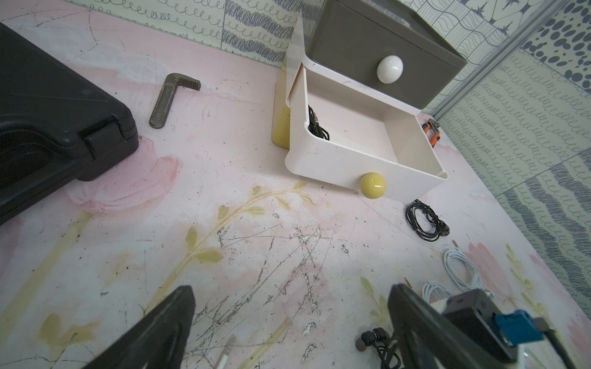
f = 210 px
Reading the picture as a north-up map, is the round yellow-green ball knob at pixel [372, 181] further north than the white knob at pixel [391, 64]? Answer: no
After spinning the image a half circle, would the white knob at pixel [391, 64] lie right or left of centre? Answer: left
